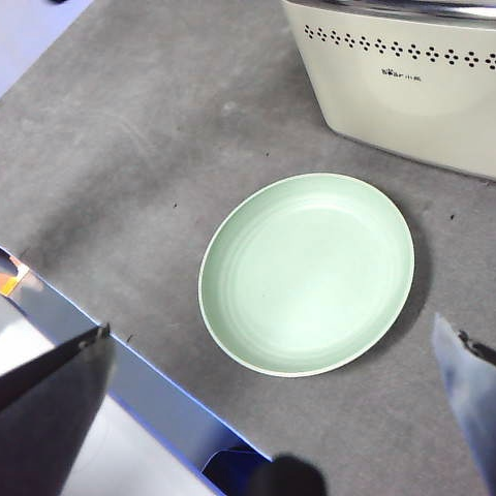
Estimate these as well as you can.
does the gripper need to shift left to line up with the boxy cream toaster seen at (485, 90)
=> no
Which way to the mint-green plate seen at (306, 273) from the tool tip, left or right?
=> right
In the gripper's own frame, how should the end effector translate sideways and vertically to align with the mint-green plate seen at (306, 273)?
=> 0.026 m right / 0.105 m down
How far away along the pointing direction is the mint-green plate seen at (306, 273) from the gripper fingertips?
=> 0.275 m
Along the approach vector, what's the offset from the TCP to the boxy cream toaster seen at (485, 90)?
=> 0.218 m
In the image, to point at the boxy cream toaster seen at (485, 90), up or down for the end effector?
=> up
